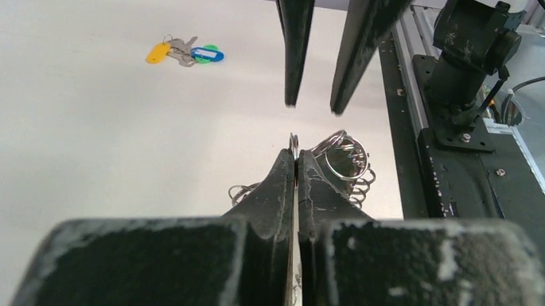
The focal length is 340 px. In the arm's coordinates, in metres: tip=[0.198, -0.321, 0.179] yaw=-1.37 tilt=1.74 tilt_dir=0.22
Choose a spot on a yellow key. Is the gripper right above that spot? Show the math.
Yellow key: at (157, 55)
Spot straight below the gripper: below the image
Error right in the image ≈ -0.193 m
Error up in the image ≈ 0.328 m
Image right, in the arm's axes = (cos(yaw), sin(yaw)) = (cos(-1.37), sin(-1.37)) = (0.199, -0.980)
Image up, in the arm's axes = (-sin(yaw), cos(yaw)) = (0.980, 0.199)
Move = error right * image right + error up * image up = -0.193 * (0.199, -0.980) + 0.328 * (0.980, 0.199) = (0.283, 0.254) m
Goal = tip + move = (0.198, -0.321) + (0.283, 0.254) = (0.481, -0.067) m
Length of the move = sqrt(0.283^2 + 0.254^2) = 0.380 m
Lined up (within 0.02 m)? 0.380 >= 0.02, so no
